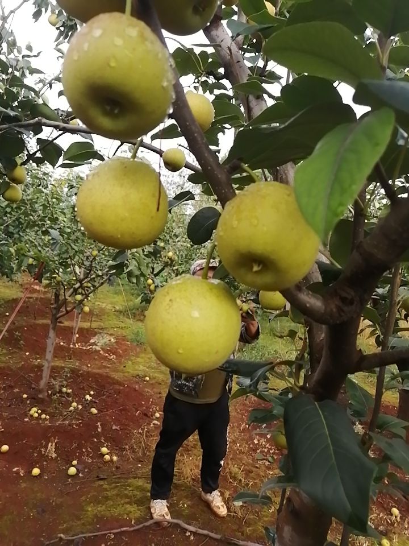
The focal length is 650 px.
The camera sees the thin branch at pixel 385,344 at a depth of 4.5 feet.
